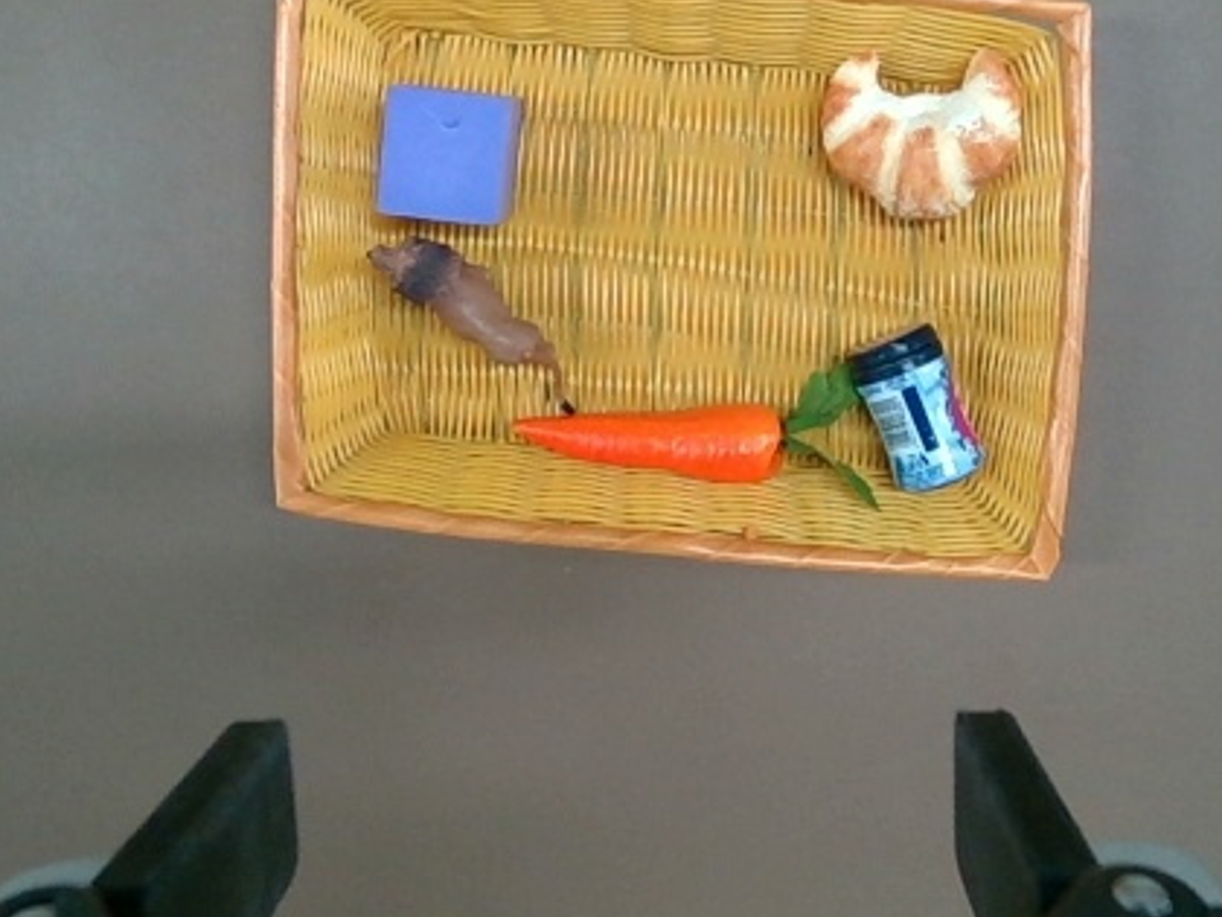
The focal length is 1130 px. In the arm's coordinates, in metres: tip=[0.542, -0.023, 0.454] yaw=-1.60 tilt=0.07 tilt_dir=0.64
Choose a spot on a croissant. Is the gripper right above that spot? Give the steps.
Croissant: pixel (912, 149)
Where the gripper would land: (711, 381)
Error right in the picture ≈ 0.101 m
Error up in the picture ≈ 0.119 m
Picture right, in the arm's axes = (cos(yaw), sin(yaw)) = (cos(-1.60), sin(-1.60)) = (-0.029, -1.000)
Picture up, in the arm's axes = (-sin(yaw), cos(yaw)) = (1.000, -0.029)
Move = error right × picture right + error up × picture up = 0.101 × (-0.029, -1.000) + 0.119 × (1.000, -0.029) = (0.116, -0.104) m
New position = tip + move = (0.542, -0.023) + (0.116, -0.104) = (0.658, -0.127) m
Length of the move = √(0.116² + (-0.104)²) = 0.156 m
Lined up (within 0.02 m)? 0.156 ≥ 0.02, so no
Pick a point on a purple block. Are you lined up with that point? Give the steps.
Purple block: pixel (452, 144)
Where the gripper would land: (711, 381)
Error right in the picture ≈ -0.122 m
Error up in the picture ≈ 0.124 m
Picture right, in the arm's axes = (cos(yaw), sin(yaw)) = (cos(-1.60), sin(-1.60)) = (-0.029, -1.000)
Picture up, in the arm's axes = (-sin(yaw), cos(yaw)) = (1.000, -0.029)
Move = error right × picture right + error up × picture up = -0.122 × (-0.029, -1.000) + 0.124 × (1.000, -0.029) = (0.128, 0.118) m
New position = tip + move = (0.542, -0.023) + (0.128, 0.118) = (0.670, 0.095) m
Length of the move = √(0.128² + 0.118²) = 0.174 m
Lined up (within 0.02 m)? 0.174 ≥ 0.02, so no
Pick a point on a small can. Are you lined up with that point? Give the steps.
Small can: pixel (906, 382)
Where the gripper would land: (711, 381)
Error right in the picture ≈ 0.098 m
Error up in the picture ≈ 0.004 m
Picture right, in the arm's axes = (cos(yaw), sin(yaw)) = (cos(-1.60), sin(-1.60)) = (-0.029, -1.000)
Picture up, in the arm's axes = (-sin(yaw), cos(yaw)) = (1.000, -0.029)
Move = error right × picture right + error up × picture up = 0.098 × (-0.029, -1.000) + 0.004 × (1.000, -0.029) = (0.001, -0.098) m
New position = tip + move = (0.542, -0.023) + (0.001, -0.098) = (0.543, -0.121) m
Length of the move = √(0.001² + (-0.098)²) = 0.098 m
Lined up (within 0.02 m)? 0.098 ≥ 0.02, so no
